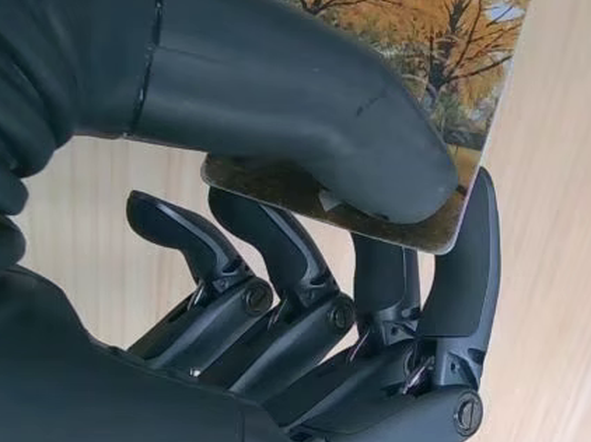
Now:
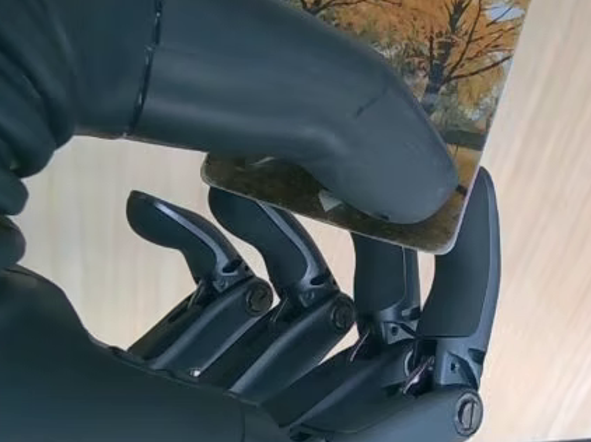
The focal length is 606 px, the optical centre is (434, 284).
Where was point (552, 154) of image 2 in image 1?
[510, 195]
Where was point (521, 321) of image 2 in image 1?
[498, 364]
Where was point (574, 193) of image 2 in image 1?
[537, 232]
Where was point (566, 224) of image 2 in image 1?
[532, 263]
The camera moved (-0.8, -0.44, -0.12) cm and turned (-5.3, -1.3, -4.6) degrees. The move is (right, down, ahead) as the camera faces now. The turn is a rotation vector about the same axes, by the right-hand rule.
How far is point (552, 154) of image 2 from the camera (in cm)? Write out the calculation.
In image 1: (510, 195)
Lens distortion: small
Without the rotation = (510, 195) rotated by (5.3, 1.3, 4.6) degrees = (535, 144)
Disparity in x = 535 - 552 = -17 px
Pixels from centre = 535 - 434 = 101 px
Depth = (focal length * move right - pixels from centre * move ahead) / disparity = (606 * (-0.8) - 101 * (-0.12)) / (-17) = (-484.8 - (-12.12)) / (-17) = -472.68 / (-17) = 27.8 cm
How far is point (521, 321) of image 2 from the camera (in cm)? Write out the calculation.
In image 1: (498, 364)
Lens distortion: small
Without the rotation = (498, 364) rotated by (5.3, 1.3, 4.6) degrees = (507, 313)
Disparity in x = 507 - 521 = -14 px
Pixels from centre = 507 - 434 = 73 px
Depth = (focal length * move right - pixels from centre * move ahead) / disparity = (606 * (-0.8) - 73 * (-0.12)) / (-14) = (-484.8 - (-8.76)) / (-14) = -476.04 / (-14) = 34.0 cm
